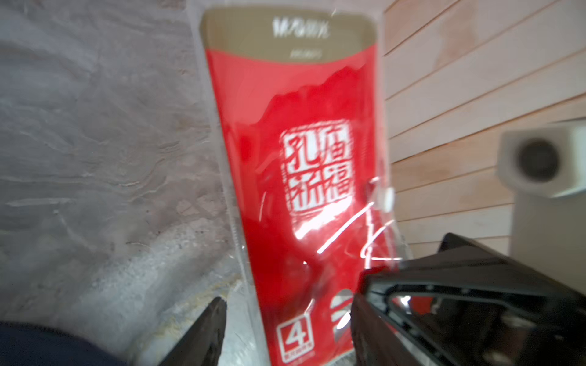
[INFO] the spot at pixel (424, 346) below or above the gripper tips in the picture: below
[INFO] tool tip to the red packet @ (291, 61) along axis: 4 cm
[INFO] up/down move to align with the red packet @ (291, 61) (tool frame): up: 9 cm
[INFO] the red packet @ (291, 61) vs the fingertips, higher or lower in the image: higher
